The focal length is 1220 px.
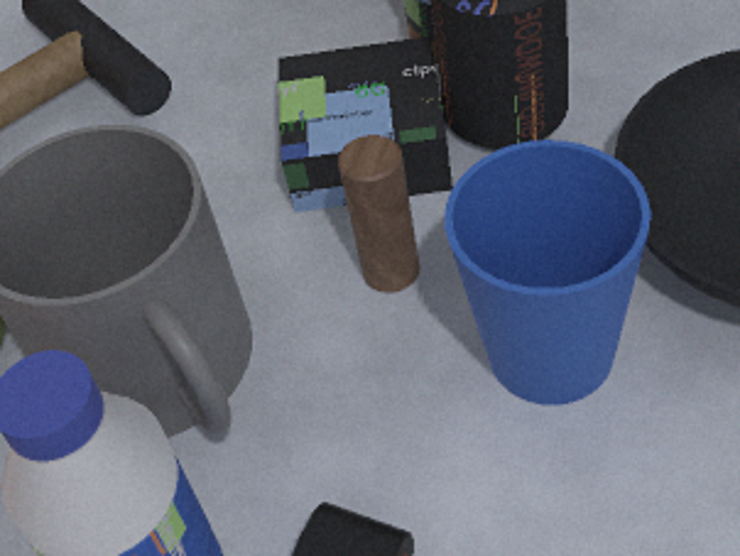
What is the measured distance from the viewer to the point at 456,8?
0.519 m

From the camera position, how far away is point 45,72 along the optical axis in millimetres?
633

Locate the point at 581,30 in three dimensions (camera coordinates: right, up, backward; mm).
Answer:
(111, 129, -631)

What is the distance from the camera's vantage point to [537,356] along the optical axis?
46.0 cm

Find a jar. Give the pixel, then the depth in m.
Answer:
[501,20], 0.516 m

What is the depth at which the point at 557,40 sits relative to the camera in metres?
0.540

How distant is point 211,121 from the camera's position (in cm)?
62.5

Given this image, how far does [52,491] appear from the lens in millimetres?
370

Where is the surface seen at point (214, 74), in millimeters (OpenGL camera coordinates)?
(-83, 108, -647)

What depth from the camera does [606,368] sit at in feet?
1.603

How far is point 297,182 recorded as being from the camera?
562 millimetres

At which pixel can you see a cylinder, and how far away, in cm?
(381, 211), 49.8 cm

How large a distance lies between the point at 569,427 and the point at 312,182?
0.543 ft
